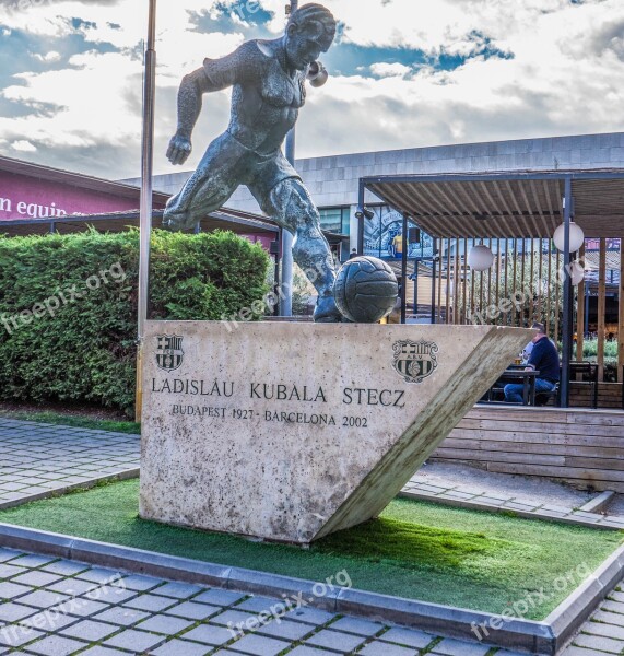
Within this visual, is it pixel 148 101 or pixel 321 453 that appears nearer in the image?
pixel 321 453

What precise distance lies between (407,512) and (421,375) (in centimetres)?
198

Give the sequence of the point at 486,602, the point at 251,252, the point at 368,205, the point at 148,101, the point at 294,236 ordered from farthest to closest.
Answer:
the point at 368,205 > the point at 251,252 > the point at 148,101 > the point at 294,236 > the point at 486,602

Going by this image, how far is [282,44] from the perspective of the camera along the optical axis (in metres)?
5.34

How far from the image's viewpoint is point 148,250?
9578 millimetres

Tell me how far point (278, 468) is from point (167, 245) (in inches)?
244

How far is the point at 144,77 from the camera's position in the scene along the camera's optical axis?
31.2ft

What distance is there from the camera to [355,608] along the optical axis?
3885mm

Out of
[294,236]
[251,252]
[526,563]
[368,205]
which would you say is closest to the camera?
[526,563]

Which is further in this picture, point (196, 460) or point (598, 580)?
point (196, 460)

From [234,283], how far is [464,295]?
5.73 m

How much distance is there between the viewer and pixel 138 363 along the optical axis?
10.1 meters

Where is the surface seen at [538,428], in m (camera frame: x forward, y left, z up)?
(8.04, -2.23, -0.99)

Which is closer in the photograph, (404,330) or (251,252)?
(404,330)

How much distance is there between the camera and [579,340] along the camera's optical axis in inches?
591

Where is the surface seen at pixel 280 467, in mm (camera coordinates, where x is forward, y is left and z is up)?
(4781, 186, -818)

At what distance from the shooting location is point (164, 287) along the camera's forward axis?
1038cm

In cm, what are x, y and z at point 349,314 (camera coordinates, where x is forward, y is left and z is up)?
(482, -22, 8)

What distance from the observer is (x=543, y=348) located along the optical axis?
419 inches

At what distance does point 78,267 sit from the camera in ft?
36.2

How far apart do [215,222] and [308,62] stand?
9773mm

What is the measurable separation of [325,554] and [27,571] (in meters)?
1.64

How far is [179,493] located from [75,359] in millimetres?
6412
